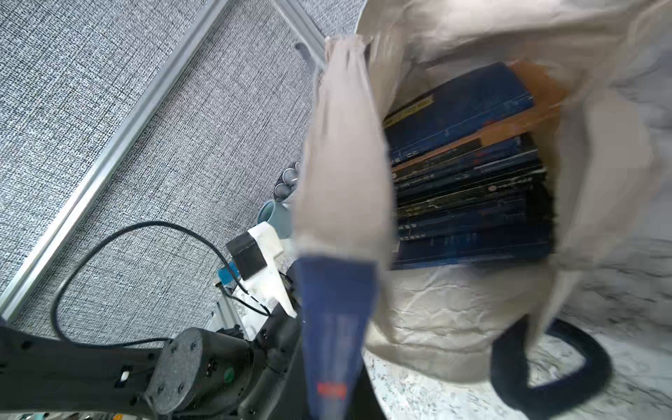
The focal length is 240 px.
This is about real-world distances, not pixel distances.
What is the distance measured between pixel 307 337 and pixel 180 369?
0.203 metres

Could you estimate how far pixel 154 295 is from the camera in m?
0.618

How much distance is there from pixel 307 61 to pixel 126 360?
2.412ft

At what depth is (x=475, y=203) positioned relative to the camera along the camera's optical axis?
24.5cm

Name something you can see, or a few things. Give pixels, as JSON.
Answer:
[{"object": "bag", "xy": [342, 164]}]

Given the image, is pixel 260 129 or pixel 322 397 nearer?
pixel 322 397

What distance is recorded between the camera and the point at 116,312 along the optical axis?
57.9 cm

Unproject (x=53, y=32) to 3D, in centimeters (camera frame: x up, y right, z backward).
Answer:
(30.6, -52.6, -44.7)

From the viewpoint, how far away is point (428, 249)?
0.885 feet

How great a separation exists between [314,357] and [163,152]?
0.671 metres

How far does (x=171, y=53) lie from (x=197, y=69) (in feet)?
0.184

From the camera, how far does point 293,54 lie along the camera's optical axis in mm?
697

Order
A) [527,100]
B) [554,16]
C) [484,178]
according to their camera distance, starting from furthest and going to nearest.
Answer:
[484,178]
[527,100]
[554,16]

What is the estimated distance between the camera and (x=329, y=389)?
0.062 metres

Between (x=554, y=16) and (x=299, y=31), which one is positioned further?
(x=299, y=31)

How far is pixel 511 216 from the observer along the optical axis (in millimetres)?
228

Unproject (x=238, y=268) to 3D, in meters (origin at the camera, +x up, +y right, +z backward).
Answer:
(-0.056, -0.085, -0.221)

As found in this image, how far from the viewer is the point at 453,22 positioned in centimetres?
17.2
